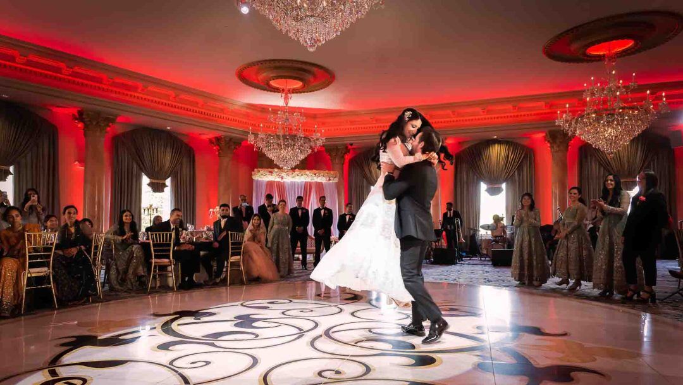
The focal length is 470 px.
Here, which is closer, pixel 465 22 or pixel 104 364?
pixel 104 364

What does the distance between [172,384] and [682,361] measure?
282 centimetres

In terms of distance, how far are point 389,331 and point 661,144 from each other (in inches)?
449

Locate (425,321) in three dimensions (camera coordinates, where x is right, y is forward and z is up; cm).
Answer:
(70, 393, -107)

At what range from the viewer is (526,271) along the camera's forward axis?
6.67 metres

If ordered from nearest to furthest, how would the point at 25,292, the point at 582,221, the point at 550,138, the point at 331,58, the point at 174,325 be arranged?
1. the point at 174,325
2. the point at 25,292
3. the point at 582,221
4. the point at 331,58
5. the point at 550,138

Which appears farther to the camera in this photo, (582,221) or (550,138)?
(550,138)

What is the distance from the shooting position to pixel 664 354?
2.89 m

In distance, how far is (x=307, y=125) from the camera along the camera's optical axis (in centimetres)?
1261

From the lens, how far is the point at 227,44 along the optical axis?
7609 millimetres

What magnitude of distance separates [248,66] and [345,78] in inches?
75.3

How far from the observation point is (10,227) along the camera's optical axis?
191 inches

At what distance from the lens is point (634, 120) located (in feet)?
25.2

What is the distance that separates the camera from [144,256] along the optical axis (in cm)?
661

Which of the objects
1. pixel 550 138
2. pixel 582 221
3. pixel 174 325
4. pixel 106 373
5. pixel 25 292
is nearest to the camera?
pixel 106 373

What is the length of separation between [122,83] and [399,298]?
8087 mm

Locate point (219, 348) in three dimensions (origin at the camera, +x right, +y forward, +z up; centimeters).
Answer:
(-78, 304, -100)

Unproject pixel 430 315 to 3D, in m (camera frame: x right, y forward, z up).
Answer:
(0.60, 3.19, -0.82)

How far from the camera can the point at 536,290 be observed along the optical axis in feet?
19.9

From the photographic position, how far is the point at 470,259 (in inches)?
494

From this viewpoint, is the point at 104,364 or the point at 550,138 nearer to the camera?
the point at 104,364

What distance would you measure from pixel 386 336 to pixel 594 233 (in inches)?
286

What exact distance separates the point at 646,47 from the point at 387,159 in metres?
6.55
